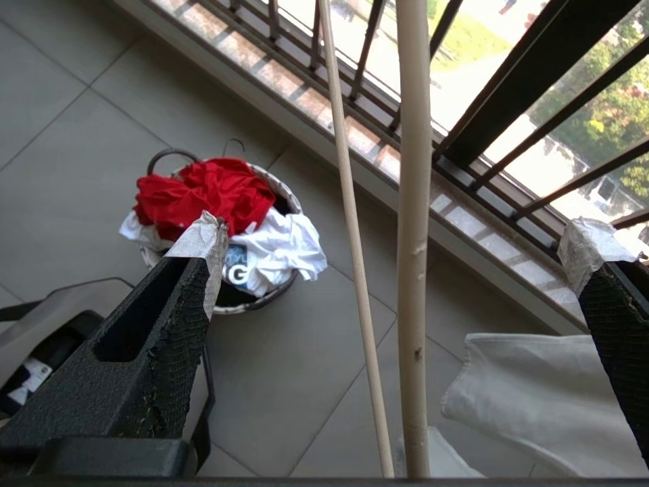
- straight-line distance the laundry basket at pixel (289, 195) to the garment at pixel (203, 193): 0.6 ft
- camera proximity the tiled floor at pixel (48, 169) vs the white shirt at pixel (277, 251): the white shirt
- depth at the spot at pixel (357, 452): 4.2 ft
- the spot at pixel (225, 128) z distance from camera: 4.7 ft
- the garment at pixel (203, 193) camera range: 3.1 ft
